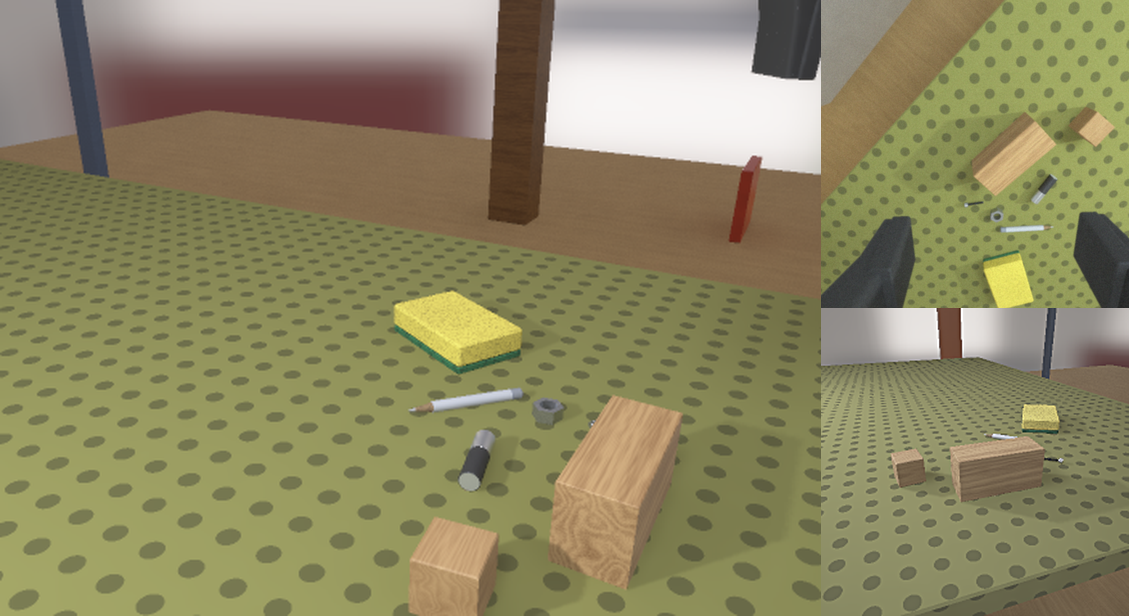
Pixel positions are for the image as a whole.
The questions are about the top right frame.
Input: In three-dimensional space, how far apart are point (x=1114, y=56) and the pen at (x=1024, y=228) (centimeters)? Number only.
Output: 28.4
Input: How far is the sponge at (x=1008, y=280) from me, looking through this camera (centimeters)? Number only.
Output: 43.2
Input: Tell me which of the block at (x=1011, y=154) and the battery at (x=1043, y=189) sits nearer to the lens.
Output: block
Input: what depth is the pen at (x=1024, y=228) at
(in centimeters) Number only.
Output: 41.5
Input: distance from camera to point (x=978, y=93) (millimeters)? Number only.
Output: 336
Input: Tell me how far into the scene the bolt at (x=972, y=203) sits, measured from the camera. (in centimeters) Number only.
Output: 39.4
